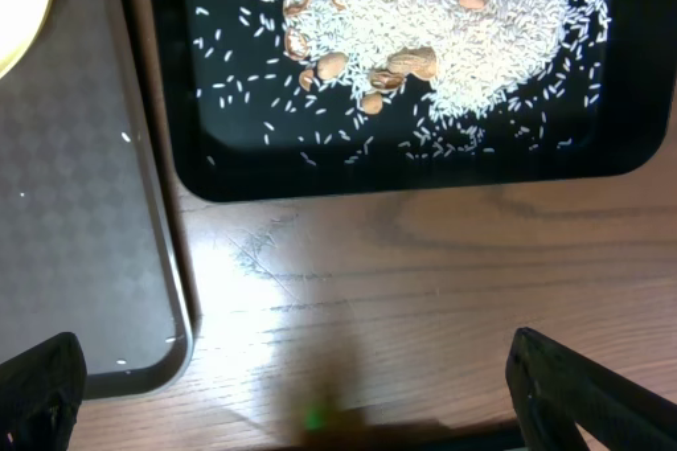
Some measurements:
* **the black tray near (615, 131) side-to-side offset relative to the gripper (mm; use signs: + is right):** +203
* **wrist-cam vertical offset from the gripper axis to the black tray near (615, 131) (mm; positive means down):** -6
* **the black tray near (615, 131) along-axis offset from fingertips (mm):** 190
